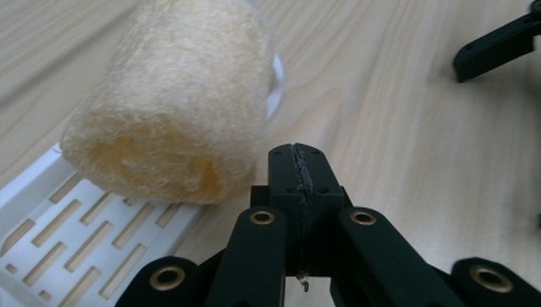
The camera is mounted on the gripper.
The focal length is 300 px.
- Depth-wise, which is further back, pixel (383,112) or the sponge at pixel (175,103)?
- pixel (383,112)
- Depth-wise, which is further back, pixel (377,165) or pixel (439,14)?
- pixel (439,14)
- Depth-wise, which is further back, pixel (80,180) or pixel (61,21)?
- pixel (61,21)
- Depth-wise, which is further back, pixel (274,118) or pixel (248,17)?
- pixel (274,118)
